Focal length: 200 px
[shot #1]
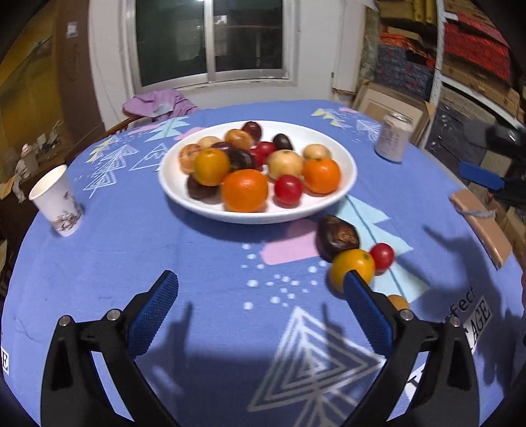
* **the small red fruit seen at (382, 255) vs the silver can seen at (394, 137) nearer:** the small red fruit
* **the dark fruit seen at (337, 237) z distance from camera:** 17 cm
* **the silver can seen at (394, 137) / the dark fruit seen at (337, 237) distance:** 27 cm
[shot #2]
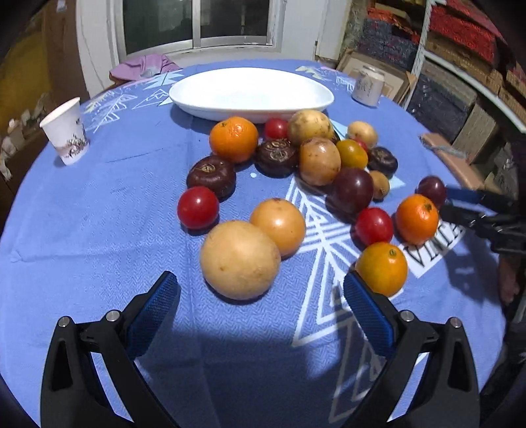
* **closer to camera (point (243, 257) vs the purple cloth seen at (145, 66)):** point (243, 257)
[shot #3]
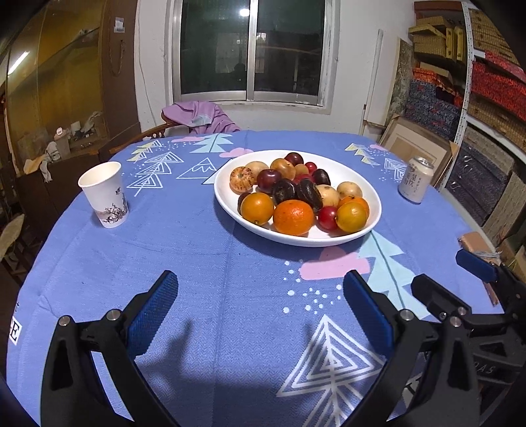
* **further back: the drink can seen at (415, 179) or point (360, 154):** point (360, 154)
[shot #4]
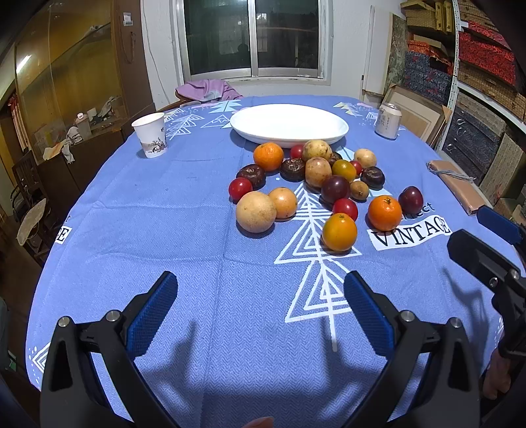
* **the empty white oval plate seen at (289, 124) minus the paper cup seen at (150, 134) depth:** 11 cm
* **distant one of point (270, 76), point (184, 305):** point (270, 76)
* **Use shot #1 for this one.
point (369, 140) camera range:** 39 cm
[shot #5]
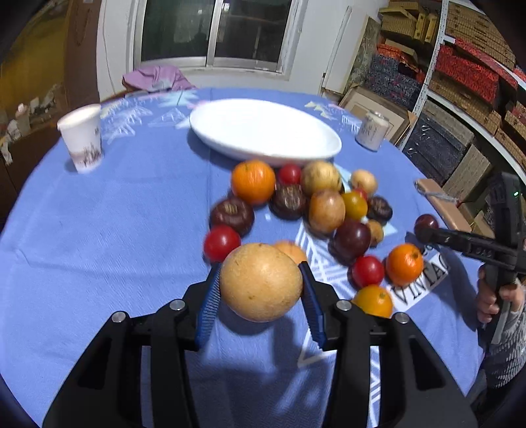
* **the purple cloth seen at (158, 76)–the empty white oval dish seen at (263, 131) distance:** 92 cm
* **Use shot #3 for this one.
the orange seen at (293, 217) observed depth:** 22 cm
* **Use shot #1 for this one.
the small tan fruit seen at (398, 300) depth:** 12 cm
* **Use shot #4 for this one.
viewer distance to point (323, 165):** 25 cm
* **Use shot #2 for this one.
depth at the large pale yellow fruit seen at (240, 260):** 10 cm
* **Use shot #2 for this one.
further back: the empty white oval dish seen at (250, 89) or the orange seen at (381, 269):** the empty white oval dish
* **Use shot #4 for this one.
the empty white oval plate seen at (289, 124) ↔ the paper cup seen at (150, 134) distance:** 32 cm
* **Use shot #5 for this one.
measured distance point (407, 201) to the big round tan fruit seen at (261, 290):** 34 cm
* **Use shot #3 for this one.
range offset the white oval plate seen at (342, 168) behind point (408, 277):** 16 cm
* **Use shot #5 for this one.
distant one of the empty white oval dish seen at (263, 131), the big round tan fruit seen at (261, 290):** the empty white oval dish
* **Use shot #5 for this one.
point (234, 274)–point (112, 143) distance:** 34 cm
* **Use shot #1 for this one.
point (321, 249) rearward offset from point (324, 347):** 5 cm
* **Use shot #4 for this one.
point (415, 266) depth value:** 18 cm
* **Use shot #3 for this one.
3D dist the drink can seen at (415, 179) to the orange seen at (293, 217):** 31 cm
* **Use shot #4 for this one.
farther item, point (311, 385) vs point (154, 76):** point (154, 76)
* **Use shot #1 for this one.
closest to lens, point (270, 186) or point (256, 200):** point (256, 200)
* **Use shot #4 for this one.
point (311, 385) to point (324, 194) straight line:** 21 cm
